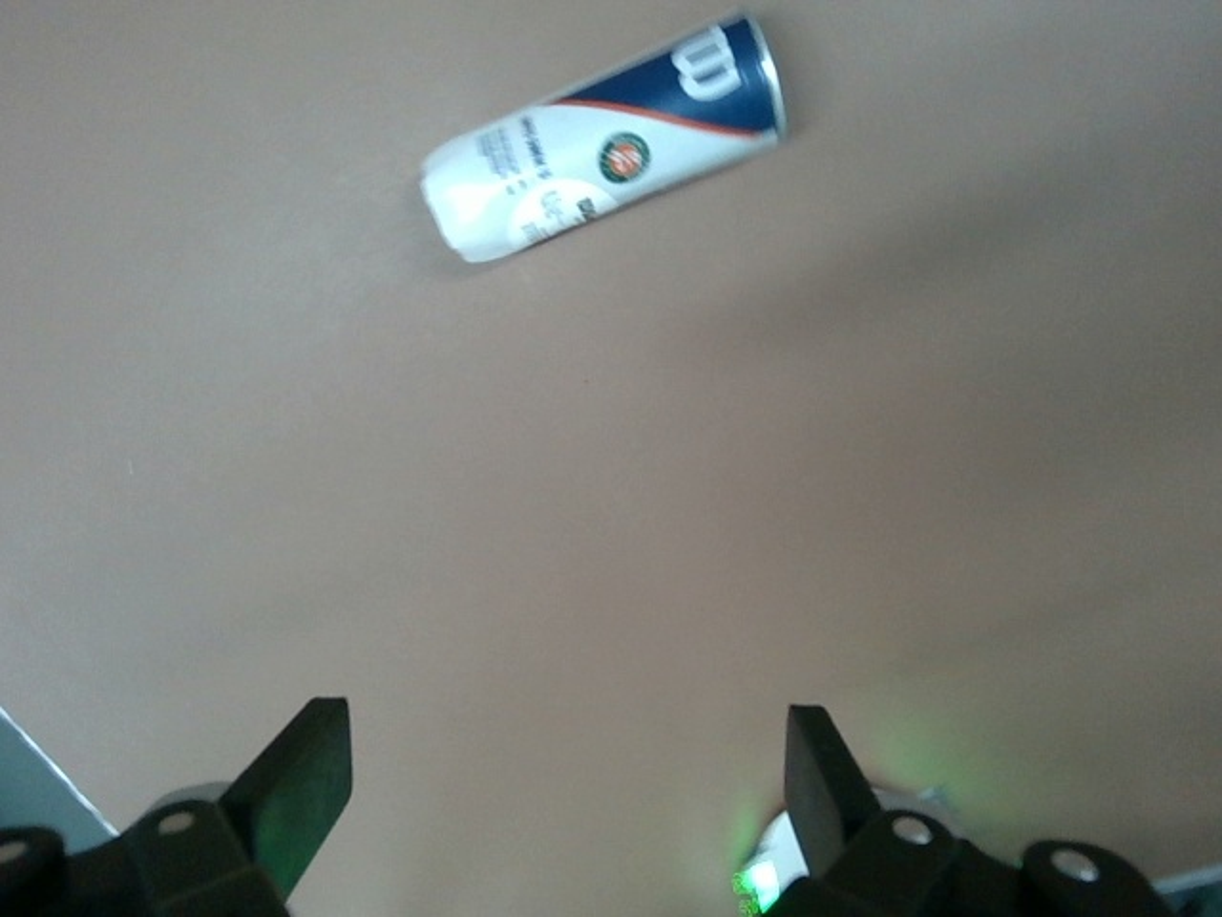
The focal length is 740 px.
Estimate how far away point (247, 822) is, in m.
0.113
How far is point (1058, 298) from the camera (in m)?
0.511
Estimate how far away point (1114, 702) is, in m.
0.639
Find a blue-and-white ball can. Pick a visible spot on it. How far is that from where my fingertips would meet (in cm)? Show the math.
Where the fingertips would meet: pixel (570, 746), depth ≈ 16.4 cm
Blue-and-white ball can: pixel (602, 163), depth ≈ 42.3 cm
Ahead = object depth − fingertip depth = 42.3 − 16.4 = 25.9 cm
Right of the fingertips ≈ 0.2 cm
Down from the fingertips ≈ -23.6 cm
Distance = √(ahead² + right² + down²) = √(25.9² + 0.2² + (-23.6)²) = 35.0 cm
